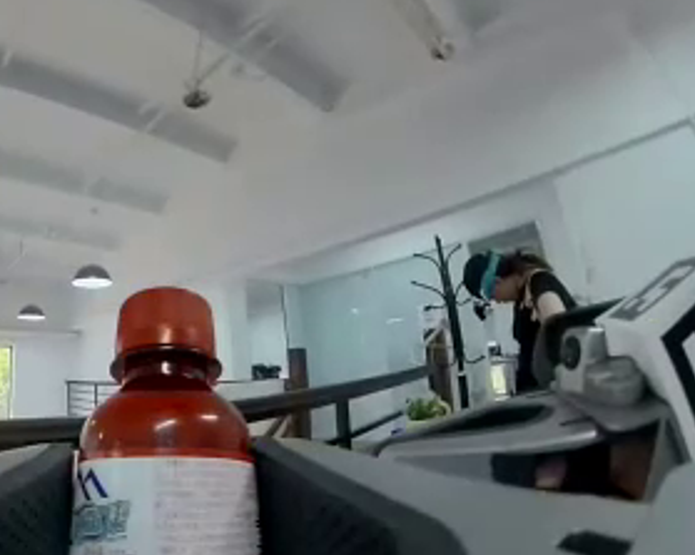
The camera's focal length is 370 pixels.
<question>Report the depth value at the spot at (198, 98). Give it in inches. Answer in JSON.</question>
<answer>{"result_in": 94.6}</answer>
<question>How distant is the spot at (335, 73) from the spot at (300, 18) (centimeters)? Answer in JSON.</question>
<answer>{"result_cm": 84.5}</answer>
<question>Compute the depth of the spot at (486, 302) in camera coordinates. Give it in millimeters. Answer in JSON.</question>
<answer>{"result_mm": 1830}</answer>
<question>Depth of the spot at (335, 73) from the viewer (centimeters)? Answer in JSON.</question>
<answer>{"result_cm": 374.5}</answer>
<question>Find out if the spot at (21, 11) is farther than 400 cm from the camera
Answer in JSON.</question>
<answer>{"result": false}</answer>
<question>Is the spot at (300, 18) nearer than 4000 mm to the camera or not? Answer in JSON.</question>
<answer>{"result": true}</answer>
